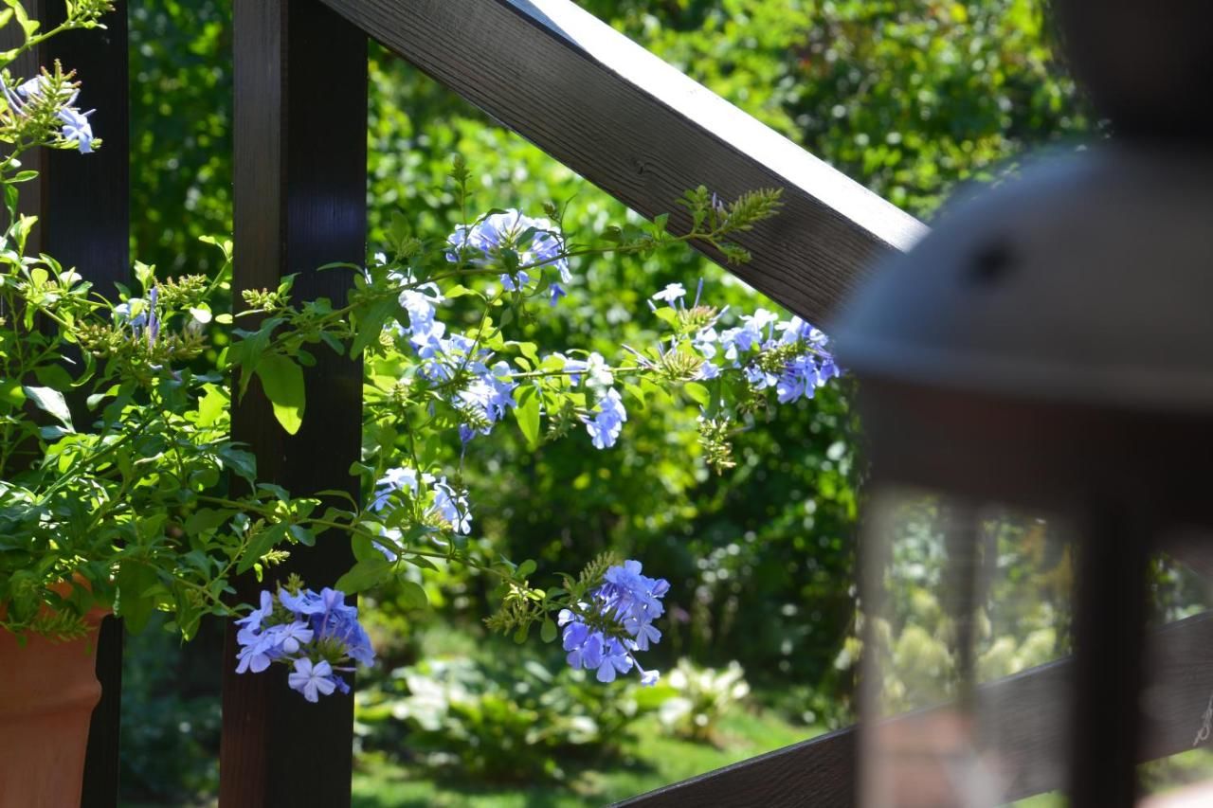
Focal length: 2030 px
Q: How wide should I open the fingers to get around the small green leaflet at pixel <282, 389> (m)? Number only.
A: 0.02
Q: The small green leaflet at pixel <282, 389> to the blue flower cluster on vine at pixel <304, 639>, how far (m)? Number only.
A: 0.16
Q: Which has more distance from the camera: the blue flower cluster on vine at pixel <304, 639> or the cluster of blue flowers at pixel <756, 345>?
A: cluster of blue flowers
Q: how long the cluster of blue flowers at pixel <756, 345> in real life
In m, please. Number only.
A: 0.13
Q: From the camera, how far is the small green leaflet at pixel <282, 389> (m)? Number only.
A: 1.21
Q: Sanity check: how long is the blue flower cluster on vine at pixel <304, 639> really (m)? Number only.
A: 0.08
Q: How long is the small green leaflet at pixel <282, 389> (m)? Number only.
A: 0.05
